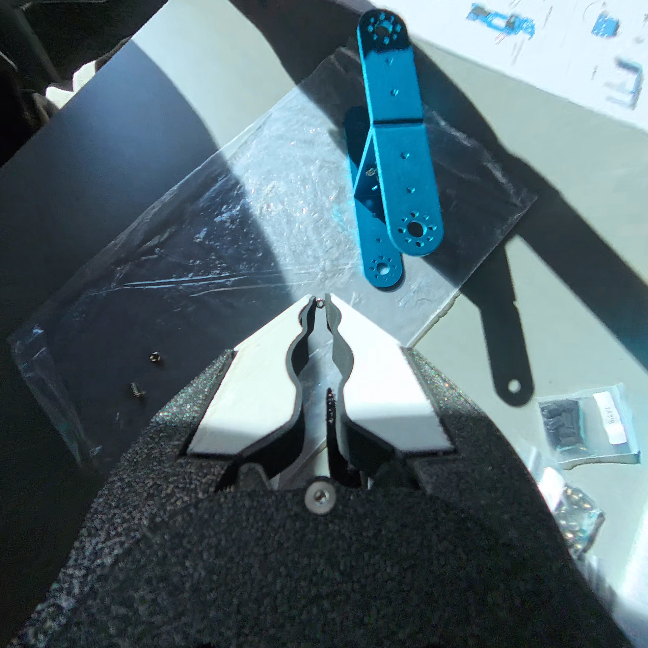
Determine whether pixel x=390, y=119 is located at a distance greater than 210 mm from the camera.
No
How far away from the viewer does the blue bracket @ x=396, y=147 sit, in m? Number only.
0.126
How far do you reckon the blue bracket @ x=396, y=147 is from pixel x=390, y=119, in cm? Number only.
1.5
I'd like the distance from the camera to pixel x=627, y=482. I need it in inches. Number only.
6.5
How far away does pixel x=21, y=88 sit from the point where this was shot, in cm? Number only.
29.5
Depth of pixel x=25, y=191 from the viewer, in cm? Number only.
16.9
